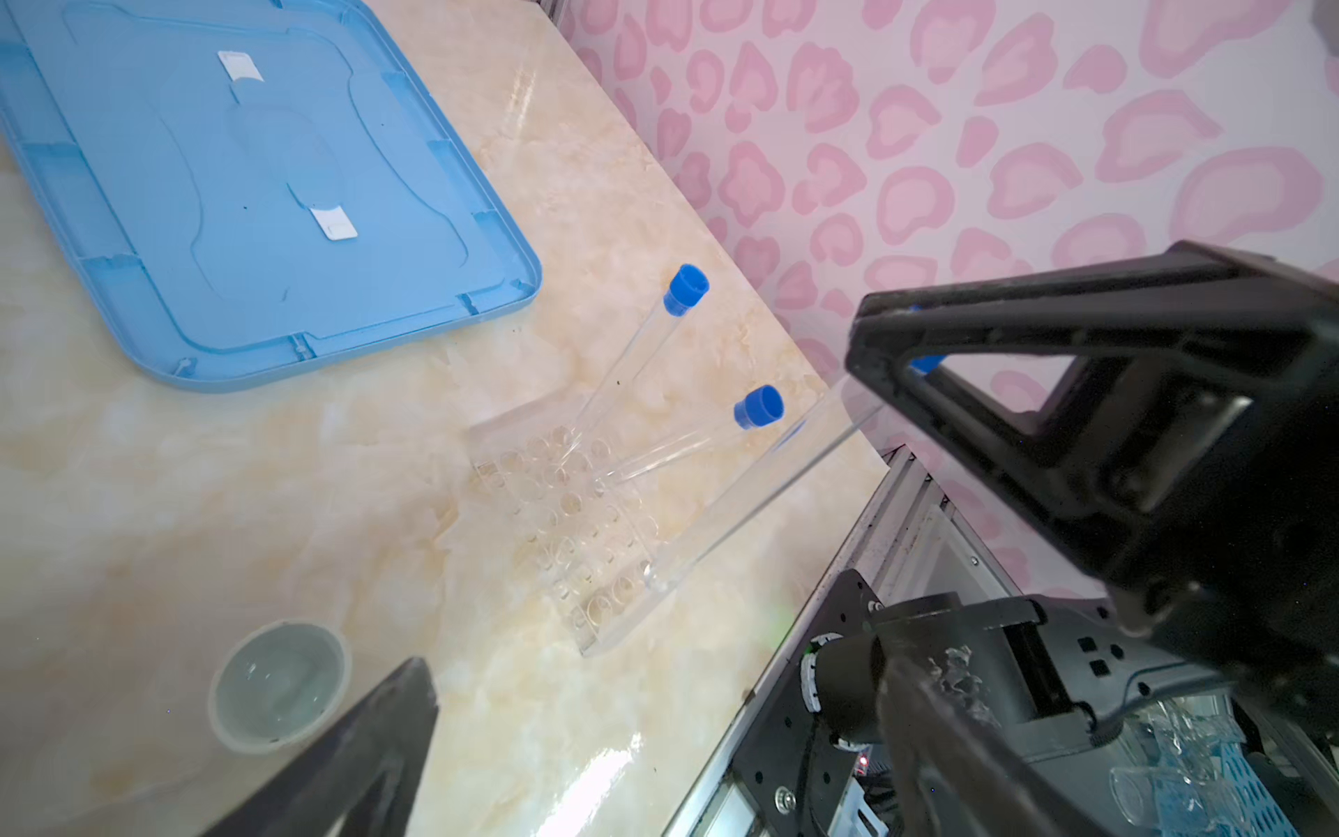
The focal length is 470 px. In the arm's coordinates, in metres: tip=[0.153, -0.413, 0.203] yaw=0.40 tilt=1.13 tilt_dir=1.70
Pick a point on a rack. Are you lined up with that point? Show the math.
Rack: at (572, 522)
Spot straight below the gripper: (455, 732)
Offset right in the picture ≈ 0.050 m
Offset up in the picture ≈ 0.111 m
Picture right, in the arm's axes = (cos(yaw), sin(yaw)) = (cos(0.40), sin(0.40)) = (0.921, 0.389)
Picture up, in the arm's axes = (-sin(yaw), cos(yaw)) = (-0.389, 0.921)
Move = offset right × picture right + offset up × picture up = 0.050 × (0.921, 0.389) + 0.111 × (-0.389, 0.921) = (0.003, 0.122) m
Goal = tip + move = (0.153, -0.413) + (0.003, 0.122) = (0.156, -0.291) m
Length of the move = √(0.003² + 0.122²) = 0.122 m
Lined up (within 0.02 m)? 0.122 ≥ 0.02, so no
